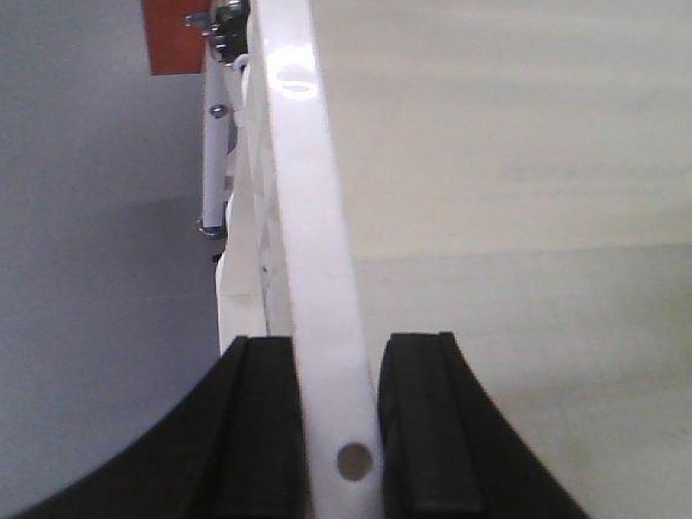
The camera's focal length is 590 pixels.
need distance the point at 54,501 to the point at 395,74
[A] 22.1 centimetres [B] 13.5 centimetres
[A] 22.1 centimetres
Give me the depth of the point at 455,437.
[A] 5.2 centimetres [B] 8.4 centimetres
[B] 8.4 centimetres
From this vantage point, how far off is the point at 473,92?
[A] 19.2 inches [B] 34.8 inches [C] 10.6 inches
[C] 10.6 inches
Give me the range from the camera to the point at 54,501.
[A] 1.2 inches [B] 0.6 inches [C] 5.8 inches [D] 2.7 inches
[D] 2.7 inches
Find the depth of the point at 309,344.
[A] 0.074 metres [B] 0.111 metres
[B] 0.111 metres
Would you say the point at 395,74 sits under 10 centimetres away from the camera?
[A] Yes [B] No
[B] No
